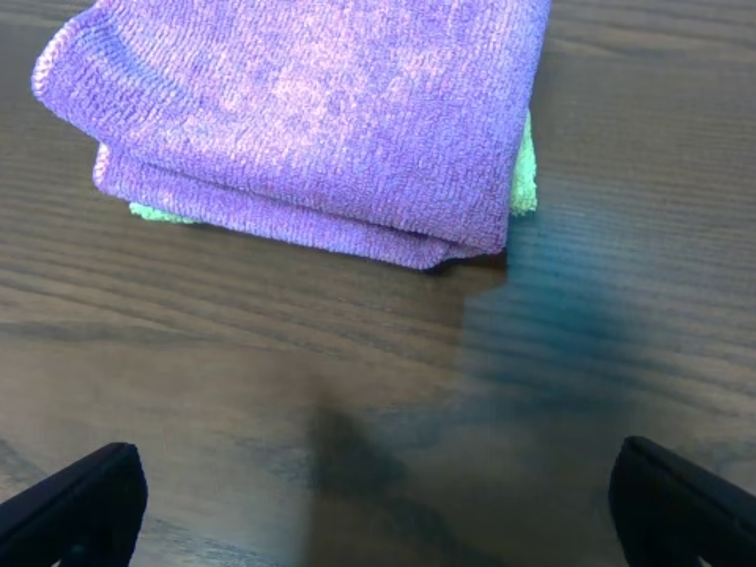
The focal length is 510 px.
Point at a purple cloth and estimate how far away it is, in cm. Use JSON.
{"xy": [306, 123], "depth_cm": 15.0}
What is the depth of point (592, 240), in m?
0.20
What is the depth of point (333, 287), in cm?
20.6
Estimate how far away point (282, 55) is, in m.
0.16
